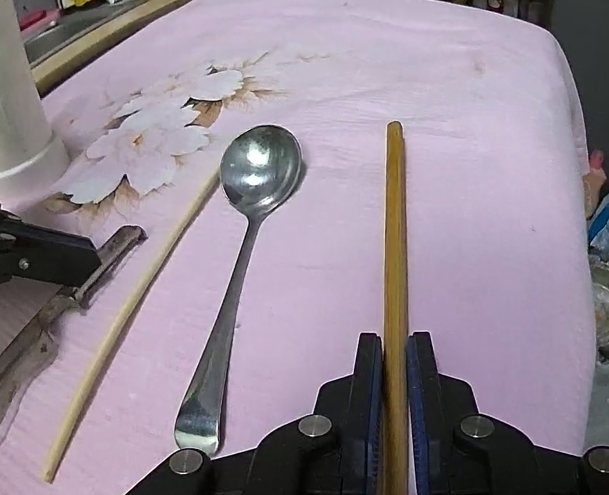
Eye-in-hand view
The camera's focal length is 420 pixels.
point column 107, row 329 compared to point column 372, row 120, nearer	Point column 107, row 329.
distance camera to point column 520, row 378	4.7 inches.
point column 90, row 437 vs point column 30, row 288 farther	Point column 30, row 288.
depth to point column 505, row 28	13.3 inches.
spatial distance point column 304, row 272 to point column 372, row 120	4.5 inches.
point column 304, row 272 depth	6.5 inches.
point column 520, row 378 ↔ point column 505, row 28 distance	14.4 inches.
